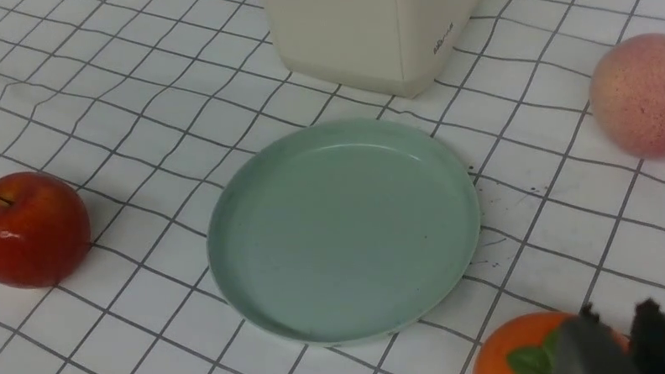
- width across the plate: 7 in
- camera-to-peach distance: 18 in
